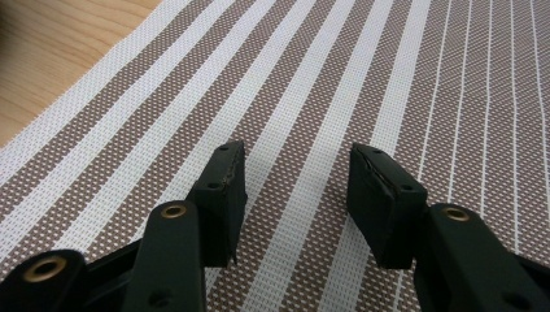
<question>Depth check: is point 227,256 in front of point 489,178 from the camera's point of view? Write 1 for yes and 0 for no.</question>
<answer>1</answer>
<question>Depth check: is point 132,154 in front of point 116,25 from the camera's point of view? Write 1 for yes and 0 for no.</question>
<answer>1</answer>
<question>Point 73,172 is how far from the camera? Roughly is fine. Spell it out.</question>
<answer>Four inches</answer>
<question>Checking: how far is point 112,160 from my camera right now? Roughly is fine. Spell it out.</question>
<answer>Five inches</answer>
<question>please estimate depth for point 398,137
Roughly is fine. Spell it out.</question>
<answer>Five inches</answer>
